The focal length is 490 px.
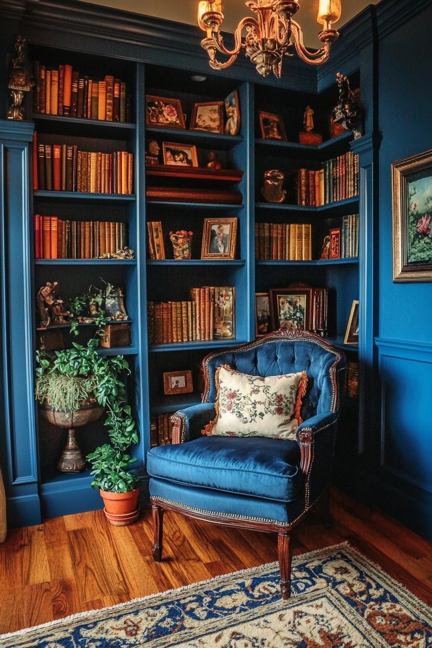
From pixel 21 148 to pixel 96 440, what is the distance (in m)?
1.75

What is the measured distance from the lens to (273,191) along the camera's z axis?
326cm

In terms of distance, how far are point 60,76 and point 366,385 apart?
7.91 feet

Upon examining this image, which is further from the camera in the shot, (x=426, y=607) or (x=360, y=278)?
(x=360, y=278)

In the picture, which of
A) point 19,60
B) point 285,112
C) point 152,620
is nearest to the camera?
point 152,620

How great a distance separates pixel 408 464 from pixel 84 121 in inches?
100

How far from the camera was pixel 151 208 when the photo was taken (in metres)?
3.10

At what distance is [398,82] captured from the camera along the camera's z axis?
260cm

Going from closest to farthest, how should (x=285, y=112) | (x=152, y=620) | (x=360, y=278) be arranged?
(x=152, y=620), (x=360, y=278), (x=285, y=112)

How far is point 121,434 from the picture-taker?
2787 mm

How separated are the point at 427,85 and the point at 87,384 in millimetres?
2293

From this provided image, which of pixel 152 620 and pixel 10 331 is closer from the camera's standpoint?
pixel 152 620

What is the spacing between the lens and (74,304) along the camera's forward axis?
2865 mm

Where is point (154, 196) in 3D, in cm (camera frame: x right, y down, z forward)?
(-36, -74, 287)

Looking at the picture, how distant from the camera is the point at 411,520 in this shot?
2584mm

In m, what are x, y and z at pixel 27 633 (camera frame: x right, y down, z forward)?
(-0.70, 1.15, 1.84)

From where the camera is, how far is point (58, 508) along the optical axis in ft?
9.09

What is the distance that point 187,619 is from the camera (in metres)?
1.89

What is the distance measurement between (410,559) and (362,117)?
232 cm

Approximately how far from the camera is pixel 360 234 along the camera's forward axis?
9.36 ft

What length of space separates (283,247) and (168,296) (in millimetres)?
833

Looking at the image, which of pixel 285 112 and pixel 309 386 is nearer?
pixel 309 386

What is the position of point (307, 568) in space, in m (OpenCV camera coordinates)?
(0.41, 1.09, 2.21)
